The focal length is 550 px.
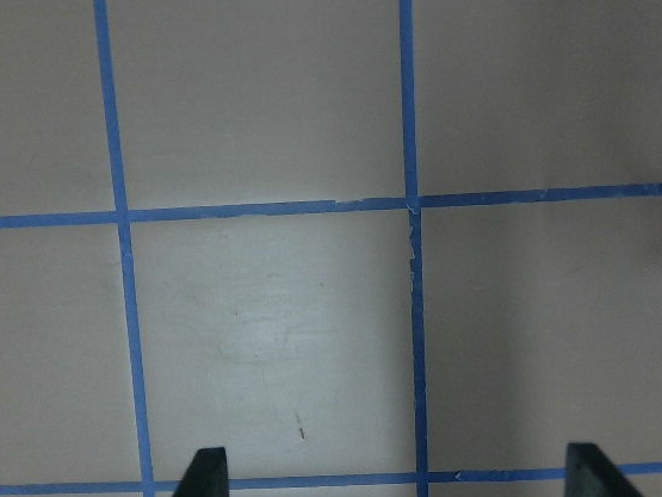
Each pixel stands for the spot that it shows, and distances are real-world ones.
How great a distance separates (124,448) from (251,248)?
0.21 m

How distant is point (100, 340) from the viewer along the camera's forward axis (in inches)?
19.01

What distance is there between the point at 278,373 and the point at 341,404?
0.200ft

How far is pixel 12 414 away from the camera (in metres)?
0.50

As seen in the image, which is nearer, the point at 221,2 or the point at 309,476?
the point at 221,2

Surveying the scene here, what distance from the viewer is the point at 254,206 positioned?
460 mm

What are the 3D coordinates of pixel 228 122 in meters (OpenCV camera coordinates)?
(-0.083, -0.103, 0.452)

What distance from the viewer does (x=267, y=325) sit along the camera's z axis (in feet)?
1.55

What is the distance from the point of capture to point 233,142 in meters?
0.45

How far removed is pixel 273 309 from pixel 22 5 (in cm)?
31.6

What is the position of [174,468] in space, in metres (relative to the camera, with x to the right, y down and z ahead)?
(-0.139, 0.196, 0.494)

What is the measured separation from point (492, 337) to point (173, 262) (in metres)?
0.28

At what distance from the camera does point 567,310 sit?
17.87 inches

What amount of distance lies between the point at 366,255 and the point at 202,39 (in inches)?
8.56

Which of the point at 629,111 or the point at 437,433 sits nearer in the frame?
the point at 629,111

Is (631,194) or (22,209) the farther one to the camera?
(22,209)

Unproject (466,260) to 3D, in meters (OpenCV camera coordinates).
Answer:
(0.113, 0.010, 0.454)

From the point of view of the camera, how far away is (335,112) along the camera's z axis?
44.6 cm

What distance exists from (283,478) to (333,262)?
0.654 ft

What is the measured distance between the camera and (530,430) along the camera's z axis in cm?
46.9

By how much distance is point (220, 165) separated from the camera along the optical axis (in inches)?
18.00
